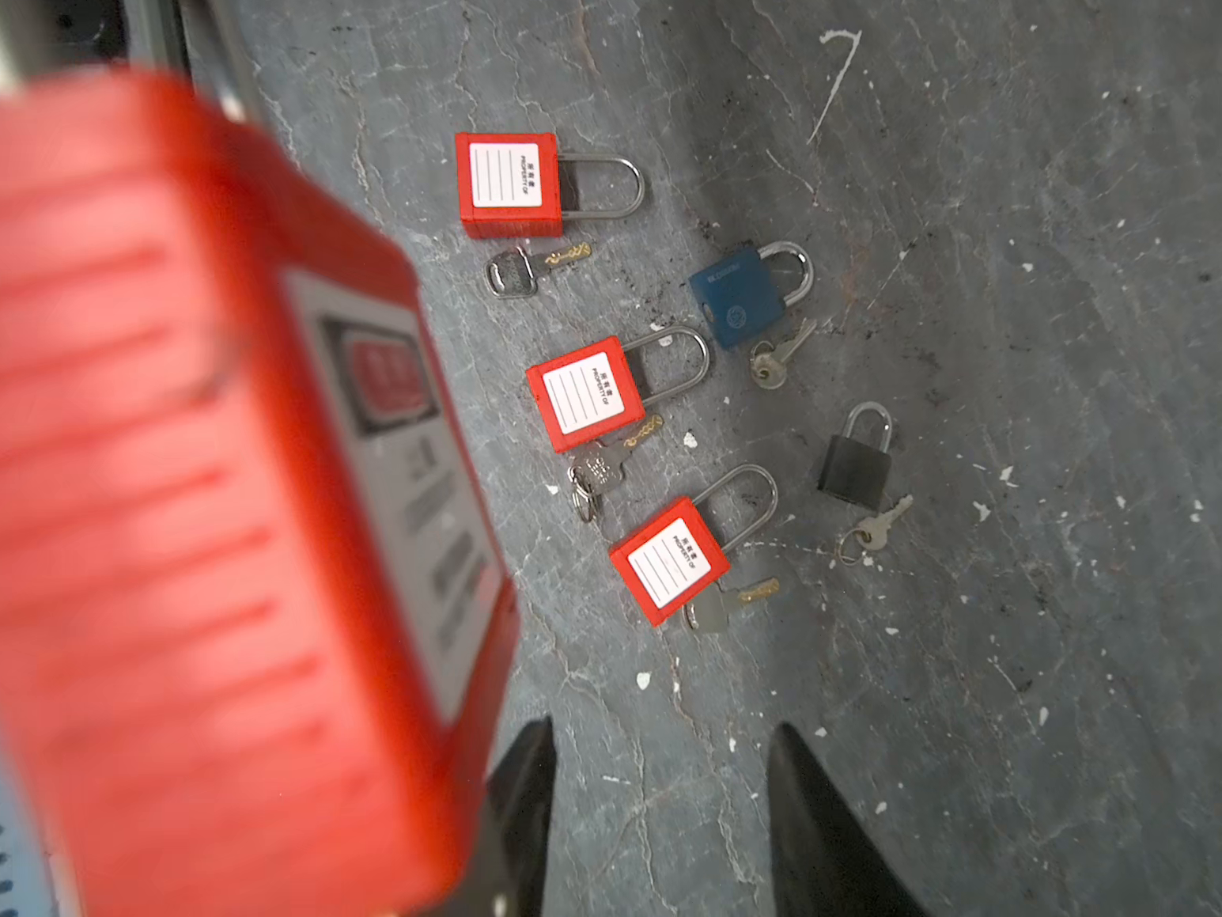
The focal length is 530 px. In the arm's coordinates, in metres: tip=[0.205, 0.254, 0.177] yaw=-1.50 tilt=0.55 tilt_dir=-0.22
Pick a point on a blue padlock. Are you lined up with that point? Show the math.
Blue padlock: at (739, 301)
Spot straight below the gripper: (597, 575)
Gap right in the picture ≈ 0.068 m
Gap up in the picture ≈ 0.126 m
Picture right, in the arm's axes = (cos(yaw), sin(yaw)) = (cos(-1.50), sin(-1.50)) = (0.071, -0.997)
Picture up, in the arm's axes = (-sin(yaw), cos(yaw)) = (0.997, 0.071)
Move = gap right × picture right + gap up × picture up = 0.068 × (0.071, -0.997) + 0.126 × (0.997, 0.071) = (0.130, -0.059) m
New position = tip + move = (0.205, 0.254) + (0.130, -0.059) = (0.335, 0.195) m
Distance to move = √(0.130² + (-0.059)²) = 0.143 m
Lined up (within 0.02 m)? 0.143 ≥ 0.02, so no
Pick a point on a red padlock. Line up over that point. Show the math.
Red padlock: at (671, 562)
Spot straight below the gripper: (597, 575)
Gap right in the picture ≈ 0.033 m
Gap up in the picture ≈ 0.008 m
Picture right, in the arm's axes = (cos(yaw), sin(yaw)) = (cos(-1.50), sin(-1.50)) = (0.071, -0.997)
Picture up, in the arm's axes = (-sin(yaw), cos(yaw)) = (0.997, 0.071)
Move = gap right × picture right + gap up × picture up = 0.033 × (0.071, -0.997) + 0.008 × (0.997, 0.071) = (0.010, -0.032) m
New position = tip + move = (0.205, 0.254) + (0.010, -0.032) = (0.215, 0.222) m
Distance to move = √(0.010² + (-0.032)²) = 0.034 m
Lined up before the move (within 0.02 m)? 0.034 ≥ 0.02, so no
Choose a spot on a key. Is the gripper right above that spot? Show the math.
Key: at (513, 272)
Spot straight below the gripper: (597, 575)
Gap right in the picture ≈ -0.041 m
Gap up in the picture ≈ 0.138 m
Picture right, in the arm's axes = (cos(yaw), sin(yaw)) = (cos(-1.50), sin(-1.50)) = (0.071, -0.997)
Picture up, in the arm's axes = (-sin(yaw), cos(yaw)) = (0.997, 0.071)
Move = gap right × picture right + gap up × picture up = -0.041 × (0.071, -0.997) + 0.138 × (0.997, 0.071) = (0.135, 0.051) m
New position = tip + move = (0.205, 0.254) + (0.135, 0.051) = (0.340, 0.305) m
Distance to move = √(0.135² + 0.051²) = 0.144 m
Lined up (within 0.02 m)? 0.144 ≥ 0.02, so no
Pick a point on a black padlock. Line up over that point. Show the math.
Black padlock: at (856, 467)
Spot straight below the gripper: (597, 575)
Gap right in the picture ≈ 0.130 m
Gap up in the picture ≈ 0.049 m
Picture right, in the arm's axes = (cos(yaw), sin(yaw)) = (cos(-1.50), sin(-1.50)) = (0.071, -0.997)
Picture up, in the arm's axes = (-sin(yaw), cos(yaw)) = (0.997, 0.071)
Move = gap right × picture right + gap up × picture up = 0.130 × (0.071, -0.997) + 0.049 × (0.997, 0.071) = (0.058, -0.126) m
New position = tip + move = (0.205, 0.254) + (0.058, -0.126) = (0.263, 0.128) m
Distance to move = √(0.058² + (-0.126)²) = 0.139 m
Lined up before the move (within 0.02 m)? 0.139 ≥ 0.02, so no
